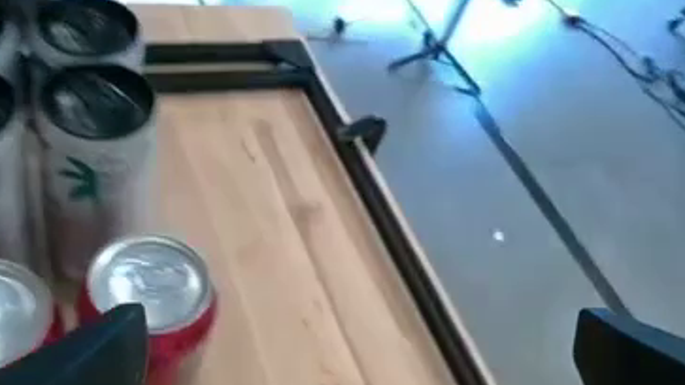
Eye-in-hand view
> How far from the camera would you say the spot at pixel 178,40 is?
815 mm
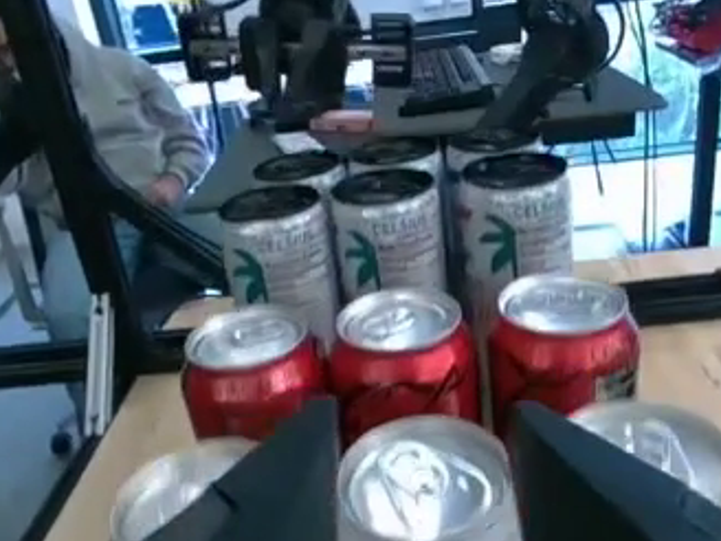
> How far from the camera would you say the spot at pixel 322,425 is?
94 mm
